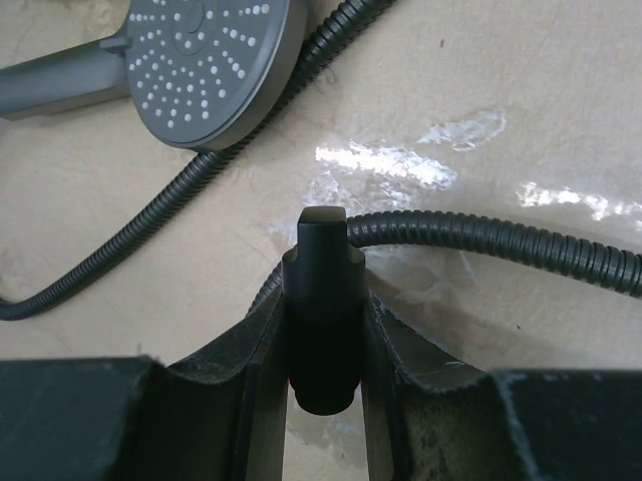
Operator: dist the surface at (316, 422) to the surface at (7, 200)? Answer in cm.
Robot: 31.2 cm
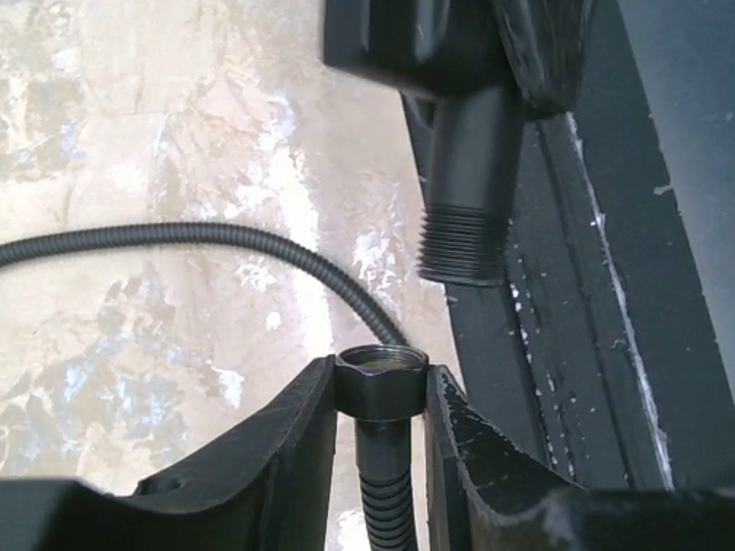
Operator: dist the surface at (270, 161) to the surface at (45, 86)? Answer in cm.
Robot: 17.1 cm
